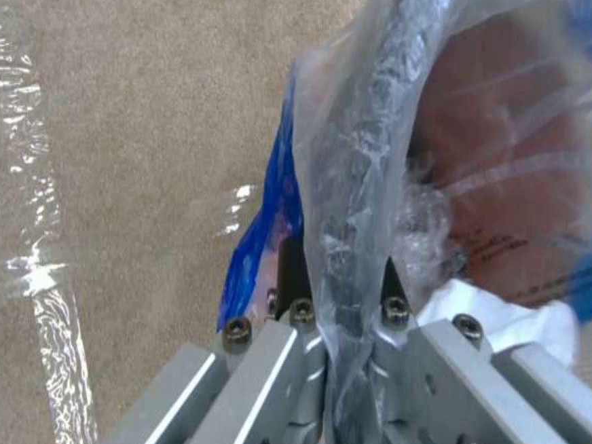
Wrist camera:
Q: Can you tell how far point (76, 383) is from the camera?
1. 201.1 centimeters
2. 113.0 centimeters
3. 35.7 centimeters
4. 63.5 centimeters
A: 3.
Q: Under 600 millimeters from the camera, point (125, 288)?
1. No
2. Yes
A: 2.
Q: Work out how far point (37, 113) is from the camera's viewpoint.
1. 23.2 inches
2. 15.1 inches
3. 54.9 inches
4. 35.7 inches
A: 2.
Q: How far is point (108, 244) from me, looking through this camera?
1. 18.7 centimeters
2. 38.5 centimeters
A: 2.
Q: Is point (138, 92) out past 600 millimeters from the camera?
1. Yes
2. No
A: 2.
